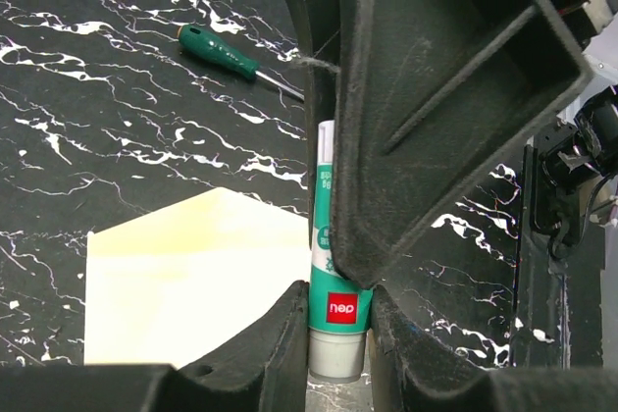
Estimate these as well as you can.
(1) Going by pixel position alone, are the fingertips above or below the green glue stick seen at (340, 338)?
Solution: The fingertips appear above the green glue stick seen at (340, 338) in the shot.
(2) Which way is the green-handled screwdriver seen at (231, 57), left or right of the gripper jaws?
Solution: Easy: left.
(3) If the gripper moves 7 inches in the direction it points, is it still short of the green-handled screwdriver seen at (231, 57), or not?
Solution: yes
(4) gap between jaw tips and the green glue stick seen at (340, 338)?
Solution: 1.2 inches from the fingertips.
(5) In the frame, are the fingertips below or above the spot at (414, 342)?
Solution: In the frame, the fingertips are above the spot at (414, 342).
